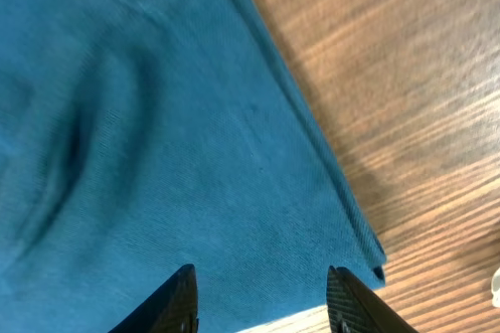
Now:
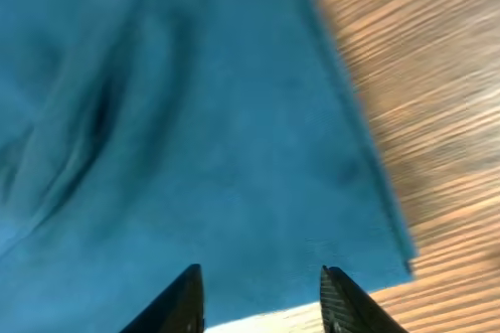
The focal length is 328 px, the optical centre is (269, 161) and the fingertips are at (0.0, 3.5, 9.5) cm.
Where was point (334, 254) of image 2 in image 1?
[308, 266]
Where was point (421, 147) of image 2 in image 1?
[380, 159]
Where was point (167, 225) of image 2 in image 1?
[148, 247]
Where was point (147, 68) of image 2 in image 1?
[114, 103]
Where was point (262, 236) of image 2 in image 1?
[239, 253]
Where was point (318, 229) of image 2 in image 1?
[290, 244]
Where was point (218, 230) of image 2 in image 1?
[198, 248]
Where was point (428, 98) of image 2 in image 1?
[381, 113]
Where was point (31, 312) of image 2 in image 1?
out of view
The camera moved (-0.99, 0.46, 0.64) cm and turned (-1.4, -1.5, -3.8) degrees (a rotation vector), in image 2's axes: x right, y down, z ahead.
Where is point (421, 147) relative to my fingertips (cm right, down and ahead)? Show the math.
Match in image 1: (380, 159)
Lens distortion: small
Corrected for the turn = (380, 159) rotated by (1.4, 1.5, 3.8) degrees = (390, 159)
Disparity in x = 390 - 421 = -31 px
Pixels from centre = 390 - 269 = 121 px
Depth = (focal length · move right - pixels from centre · move ahead) / disparity = (328 · (-0.99) - 121 · 0.64) / (-31) = (-324.72 - 77.44) / (-31) = -402.16 / (-31) = 13.0 cm
Right of the camera = (x - centre x) · depth / focal length = (421 - 269) · 13.0 / 328 = 6.0 cm
Down from the camera = (y - centre y) · depth / focal length = (147 - 161) · 13.0 / 328 = -0.6 cm
From the fingertips = (right, down, depth) - fingertips = (6.0, -0.6, 13.0) - (0.0, 3.5, 9.5) = (6.0, -4.1, 3.5) cm
Between the fingers? no
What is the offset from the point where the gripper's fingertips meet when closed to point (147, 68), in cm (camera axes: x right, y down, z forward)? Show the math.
Match in image 1: (114, 103)
Lens distortion: small
Corrected for the turn = (114, 103) rotated by (1.4, 1.5, 3.8) degrees = (128, 86)
Disparity in x = 128 - 147 = -19 px
Pixels from centre = 128 - 269 = -141 px
Depth = (focal length · move right - pixels from centre · move ahead) / disparity = (328 · (-0.99) - (-141) · 0.64) / (-19) = (-324.72 - (-90.24)) / (-19) = -234.48 / (-19) = 12.3 cm
Right of the camera = (x - centre x) · depth / focal length = (147 - 269) · 12.3 / 328 = -4.6 cm
Down from the camera = (y - centre y) · depth / focal length = (68 - 161) · 12.3 / 328 = -3.5 cm
From the fingertips = (right, down, depth) - fingertips = (-4.6, -3.5, 12.3) - (0.0, 3.5, 9.5) = (-4.6, -7.0, 2.8) cm
Between the fingers? no
